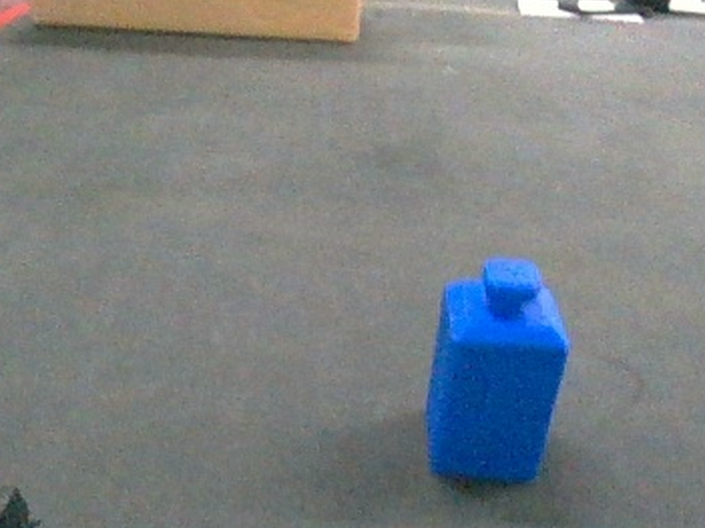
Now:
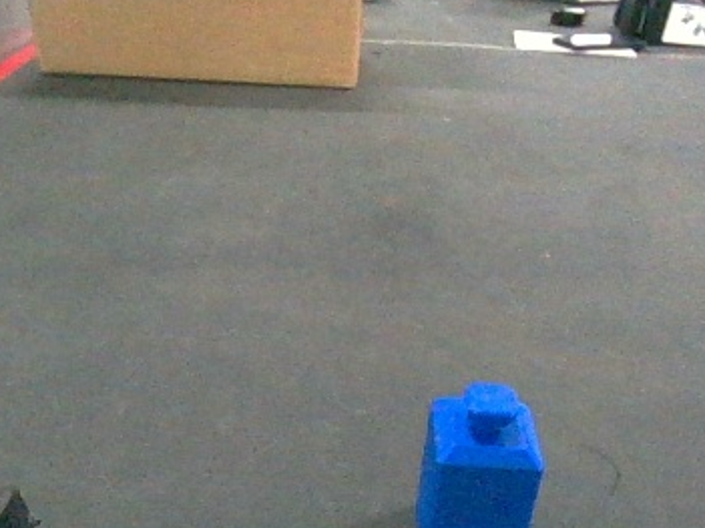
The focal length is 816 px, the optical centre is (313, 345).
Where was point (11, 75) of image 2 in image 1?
[2, 25]
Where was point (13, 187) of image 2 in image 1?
[0, 121]
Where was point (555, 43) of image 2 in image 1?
[560, 8]
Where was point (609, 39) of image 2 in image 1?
[615, 6]
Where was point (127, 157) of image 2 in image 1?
[120, 97]
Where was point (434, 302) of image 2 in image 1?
[441, 227]
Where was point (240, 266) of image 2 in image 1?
[236, 192]
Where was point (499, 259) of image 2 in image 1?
[507, 192]
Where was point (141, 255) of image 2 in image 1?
[133, 182]
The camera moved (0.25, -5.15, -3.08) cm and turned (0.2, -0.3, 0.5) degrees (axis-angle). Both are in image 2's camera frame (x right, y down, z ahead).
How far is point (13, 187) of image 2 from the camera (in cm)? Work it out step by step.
Match in image 1: (0, 121)
Lens distortion: small
Without the rotation = (0, 121) rotated by (-0.2, 0.3, -0.5) degrees = (3, 127)
Shift in y = 127 - 187 = -60 px
Pixels from centre = 127 - 345 = -218 px
Depth = (focal length * move down - pixels from centre * move ahead) / shift = (816 * (-5.15) - (-218) * (-3.08)) / (-60) = (-4202.4 - 671.44) / (-60) = -4873.84 / (-60) = 81.2 cm
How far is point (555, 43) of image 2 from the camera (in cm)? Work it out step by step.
Match in image 1: (560, 8)
Lens distortion: small
Without the rotation = (560, 8) rotated by (-0.2, 0.3, -0.5) degrees = (561, 9)
Shift in y = 9 - 43 = -34 px
Pixels from centre = 9 - 345 = -336 px
Depth = (focal length * move down - pixels from centre * move ahead) / shift = (816 * (-5.15) - (-336) * (-3.08)) / (-34) = (-4202.4 - 1034.88) / (-34) = -5237.28 / (-34) = 154.0 cm
